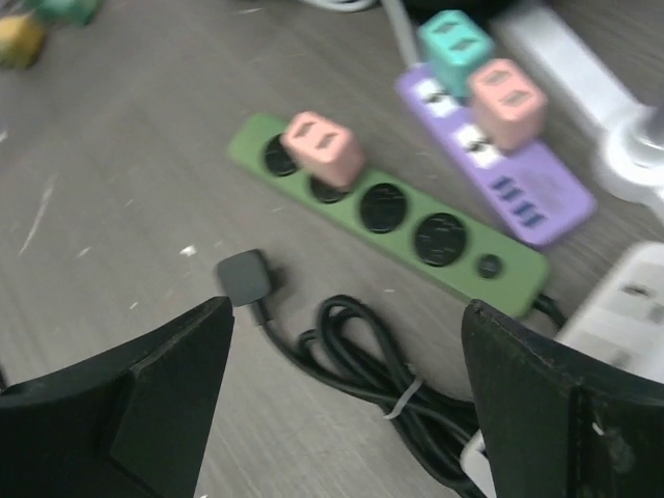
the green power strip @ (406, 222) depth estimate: 11.6 inches
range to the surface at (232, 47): 16.8 inches
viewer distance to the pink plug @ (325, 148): 10.8 inches
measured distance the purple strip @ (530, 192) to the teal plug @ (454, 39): 4.1 inches
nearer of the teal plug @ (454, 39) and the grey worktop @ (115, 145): the teal plug
